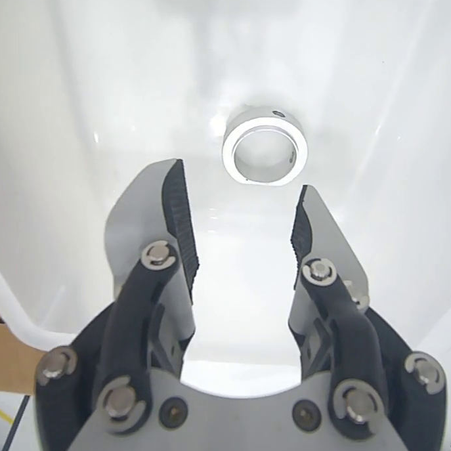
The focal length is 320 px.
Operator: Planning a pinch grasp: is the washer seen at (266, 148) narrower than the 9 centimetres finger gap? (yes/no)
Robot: yes
